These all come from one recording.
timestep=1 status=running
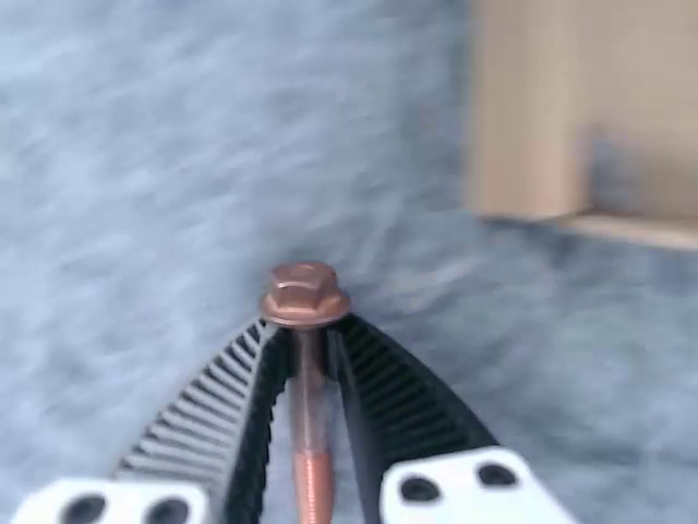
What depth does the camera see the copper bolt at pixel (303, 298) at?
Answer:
Roughly 4.2 inches
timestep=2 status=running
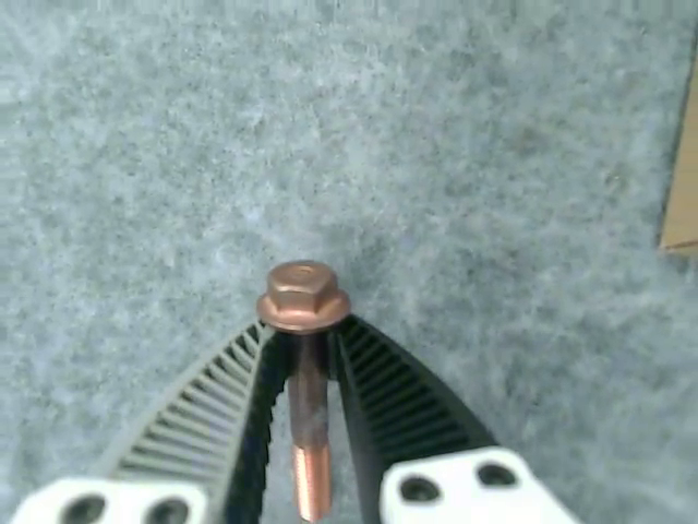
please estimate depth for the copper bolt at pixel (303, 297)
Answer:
Roughly 4.2 inches
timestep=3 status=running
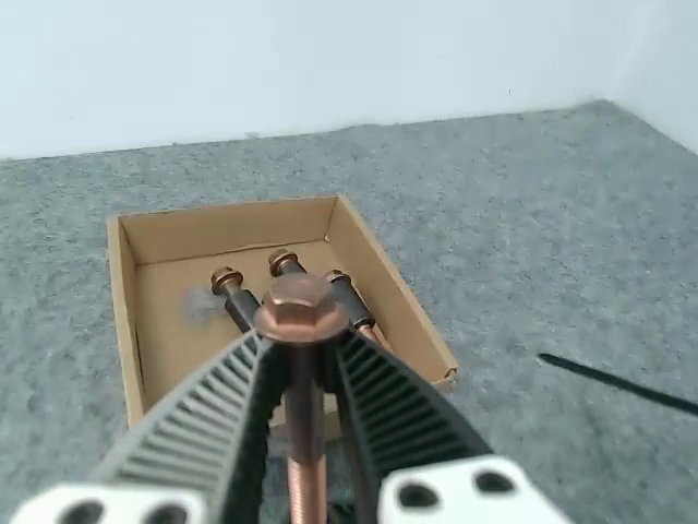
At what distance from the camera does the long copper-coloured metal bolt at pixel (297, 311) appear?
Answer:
Roughly 4.4 inches
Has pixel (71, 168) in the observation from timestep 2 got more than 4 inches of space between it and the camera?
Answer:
Yes
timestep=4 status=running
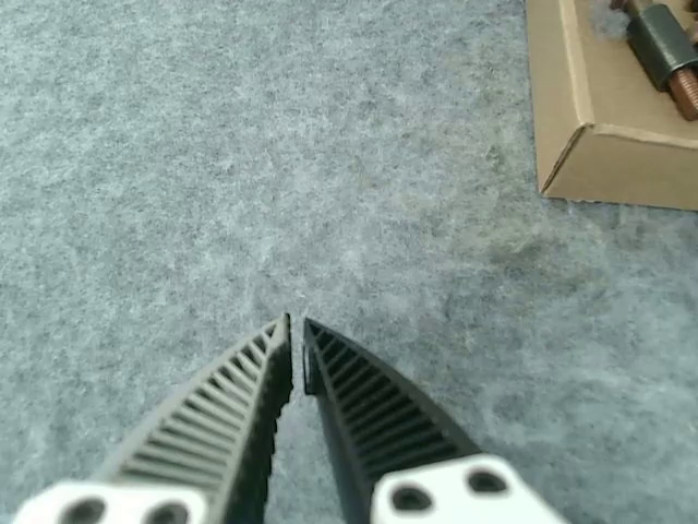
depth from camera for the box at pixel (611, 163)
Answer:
Roughly 6.8 inches
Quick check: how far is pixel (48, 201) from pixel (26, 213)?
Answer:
Roughly 0.4 inches
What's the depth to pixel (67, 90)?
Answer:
Roughly 8.4 inches
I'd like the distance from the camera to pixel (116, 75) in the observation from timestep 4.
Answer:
Roughly 8.5 inches
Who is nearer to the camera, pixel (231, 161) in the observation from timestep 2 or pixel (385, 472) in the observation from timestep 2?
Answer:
Pixel (385, 472) in the observation from timestep 2
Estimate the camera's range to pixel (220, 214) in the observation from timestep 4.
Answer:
Roughly 7.5 inches
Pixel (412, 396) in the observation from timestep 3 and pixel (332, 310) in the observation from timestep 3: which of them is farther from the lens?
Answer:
Pixel (332, 310) in the observation from timestep 3
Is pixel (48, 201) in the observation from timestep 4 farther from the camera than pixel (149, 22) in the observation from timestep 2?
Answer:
Yes
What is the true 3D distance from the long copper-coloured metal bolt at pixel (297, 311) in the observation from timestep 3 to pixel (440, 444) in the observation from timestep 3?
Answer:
Roughly 1.7 inches
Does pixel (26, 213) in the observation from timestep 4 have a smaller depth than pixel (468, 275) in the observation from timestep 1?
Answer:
No
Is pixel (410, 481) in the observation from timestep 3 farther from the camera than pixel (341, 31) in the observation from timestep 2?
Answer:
No
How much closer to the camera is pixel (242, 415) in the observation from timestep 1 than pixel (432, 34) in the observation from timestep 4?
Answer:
5.4 inches
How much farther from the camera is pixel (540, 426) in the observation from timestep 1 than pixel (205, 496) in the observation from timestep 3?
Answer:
2.3 inches
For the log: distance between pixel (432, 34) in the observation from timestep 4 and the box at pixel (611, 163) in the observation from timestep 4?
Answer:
Roughly 4.0 inches
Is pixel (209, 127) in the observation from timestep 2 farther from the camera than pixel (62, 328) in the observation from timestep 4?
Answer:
No
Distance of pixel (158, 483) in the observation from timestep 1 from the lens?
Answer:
Roughly 2.9 inches
